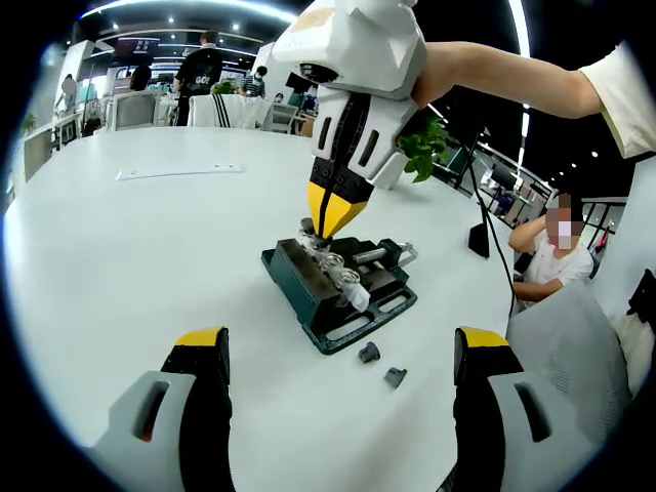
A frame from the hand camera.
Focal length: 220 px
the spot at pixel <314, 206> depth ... 0.183 meters.
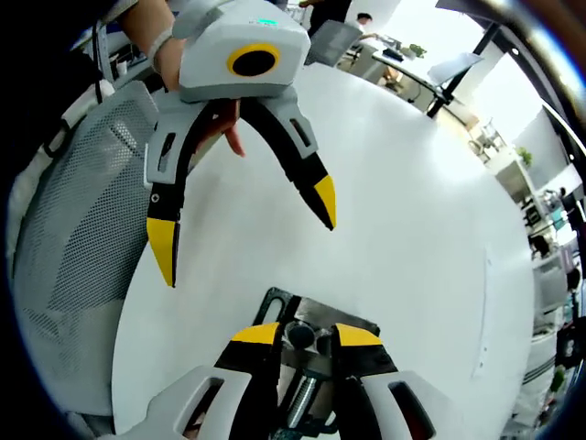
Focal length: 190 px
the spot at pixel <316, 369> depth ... 0.138 meters.
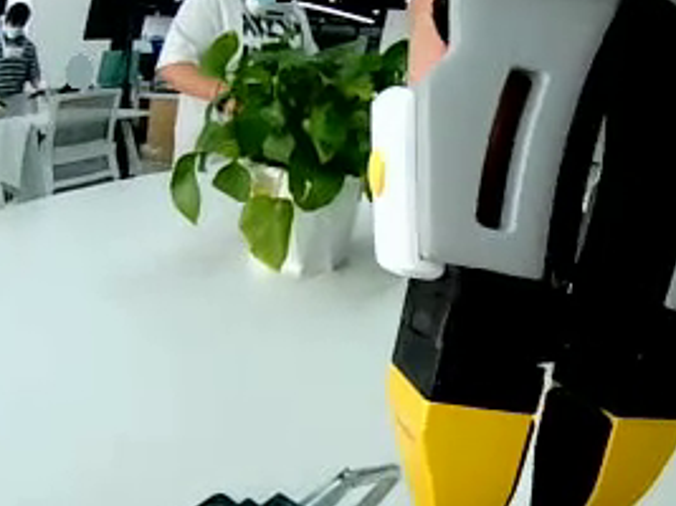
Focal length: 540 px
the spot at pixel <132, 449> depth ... 0.344 meters.
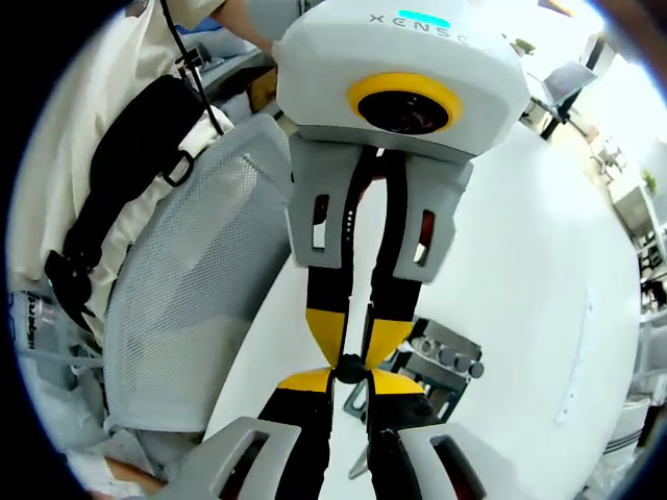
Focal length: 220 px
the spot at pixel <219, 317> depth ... 0.275 meters.
